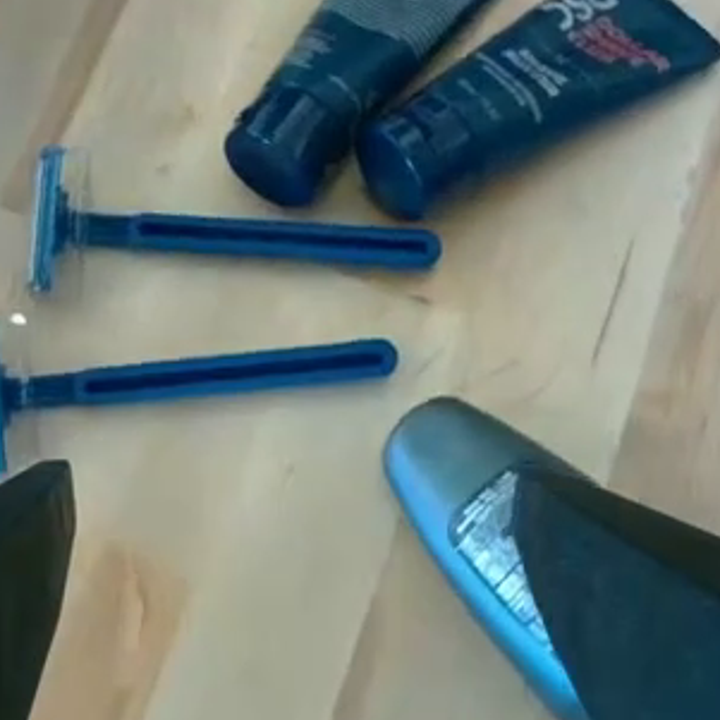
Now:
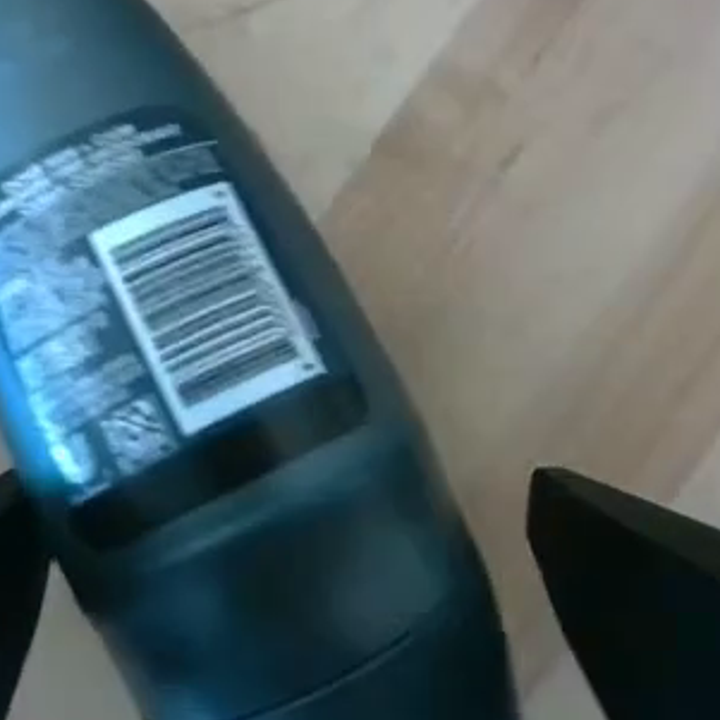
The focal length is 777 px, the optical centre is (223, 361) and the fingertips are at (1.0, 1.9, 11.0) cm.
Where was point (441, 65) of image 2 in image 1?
[640, 392]
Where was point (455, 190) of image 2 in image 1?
[677, 450]
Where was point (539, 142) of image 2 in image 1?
[714, 412]
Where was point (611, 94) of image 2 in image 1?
out of view
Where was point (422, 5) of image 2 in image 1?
[617, 366]
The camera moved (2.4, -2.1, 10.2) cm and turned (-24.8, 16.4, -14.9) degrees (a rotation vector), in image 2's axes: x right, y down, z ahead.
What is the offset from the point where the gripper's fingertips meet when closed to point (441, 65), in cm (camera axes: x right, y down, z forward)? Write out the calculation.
Match in image 1: (640, 392)
Lens distortion: small
Corrected for the turn = (640, 392) rotated by (24.8, -16.4, 14.9) degrees = (421, 133)
Parallax in y = 133 − 65 = 68 px
Pixels from centre = 133 − 361 = -228 px
Depth = (focal length × move down − pixels from centre × move ahead) / parallax = (777 × (-2.1) − (-228) × 10.2) / 68 = (-1631.7 − (-2325.6)) / 68 = 693.9 / 68 = 10.2 cm
Right of the camera = (x − centre x) × depth / focal length = (441 − 223) × 10.2 / 777 = 2.9 cm
Down from the camera = (y − centre y) × depth / focal length = (65 − 361) × 10.2 / 777 = -3.9 cm
Offset = (right, down, depth) − fingertips = (2.9, -3.9, 10.2) − (1.0, 1.9, 11.0) = (1.9, -5.8, -0.8) cm
Between the fingers? no
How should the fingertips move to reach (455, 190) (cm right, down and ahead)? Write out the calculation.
Match in image 1: (677, 450)
Lens distortion: small, but the shift is too small to rely on once the turn is undone
Estimated depth ≈ 10.5 cm
Right of the camera = (x − centre x) × depth / focal length = (455 − 223) × 10.5 / 777 = 3.1 cm
Down from the camera = (y − centre y) × depth / focal length = (190 − 361) × 10.5 / 777 = -2.3 cm
Offset = (right, down, depth) − fingertips = (3.1, -2.3, 10.5) − (1.0, 1.9, 11.0) = (2.1, -4.2, -0.5) cm
Between the fingers? no
